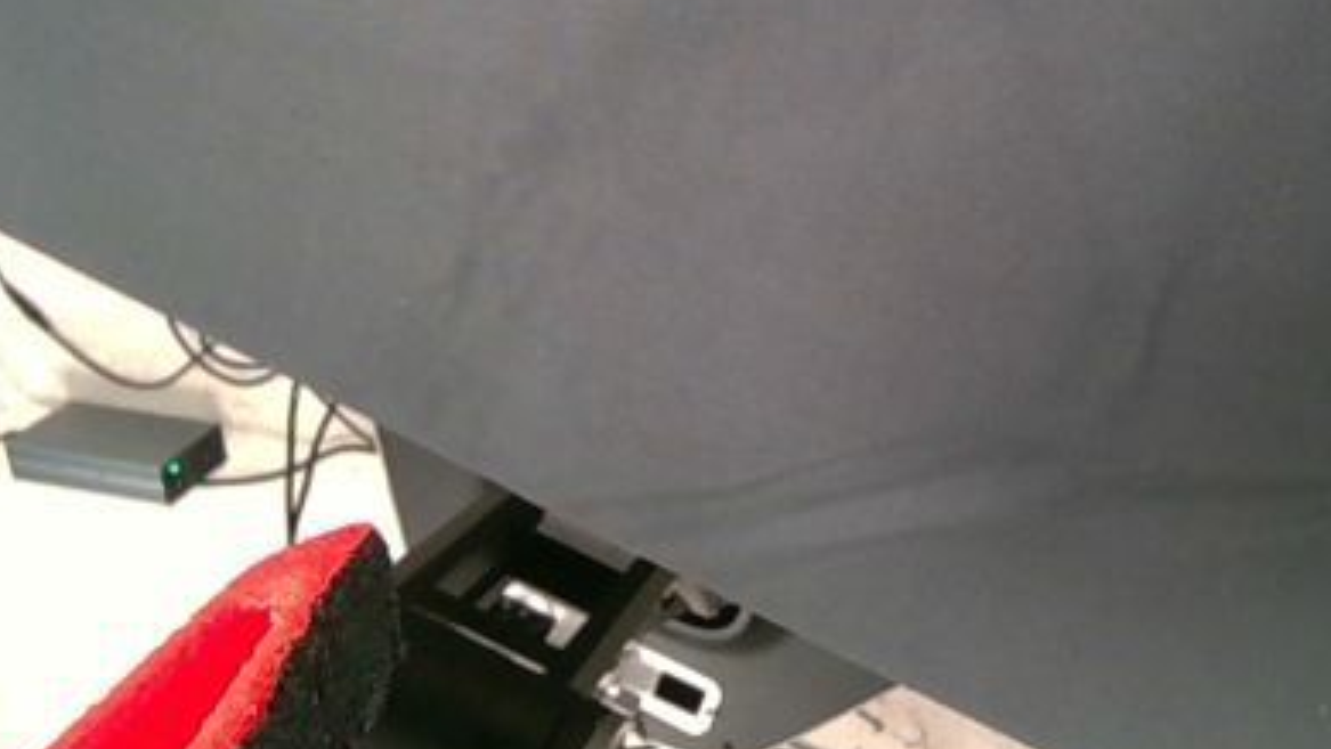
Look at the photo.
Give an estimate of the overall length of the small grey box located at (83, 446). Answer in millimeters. Approx. 227 millimeters
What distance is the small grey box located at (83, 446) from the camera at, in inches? Approx. 56.6 inches
